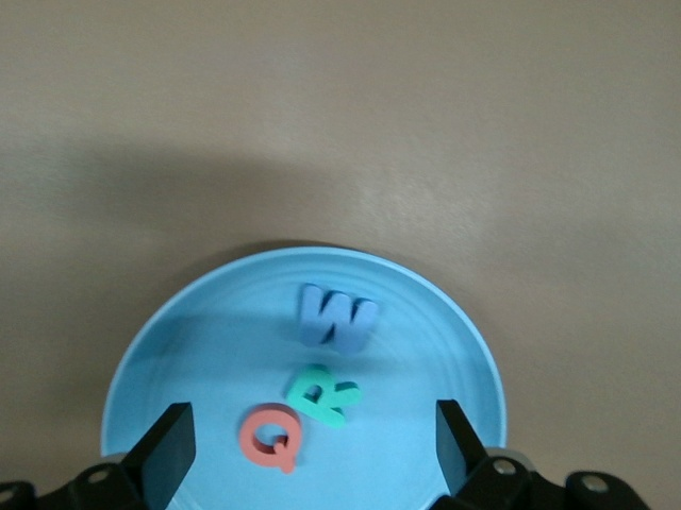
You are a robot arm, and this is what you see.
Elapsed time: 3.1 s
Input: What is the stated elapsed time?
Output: The elapsed time is 3.1 seconds.
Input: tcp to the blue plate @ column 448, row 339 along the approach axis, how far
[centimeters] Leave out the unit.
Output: 5.0
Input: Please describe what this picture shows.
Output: The picture shows a light blue plate holding a blue W, a green R and a red Q on a plain beige surface, with two black gripper fingers at the lower edge.
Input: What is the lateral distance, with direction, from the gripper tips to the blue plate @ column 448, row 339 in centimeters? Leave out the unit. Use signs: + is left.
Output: -6.6
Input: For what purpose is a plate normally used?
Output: Serving or holding food.
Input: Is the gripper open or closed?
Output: Open.
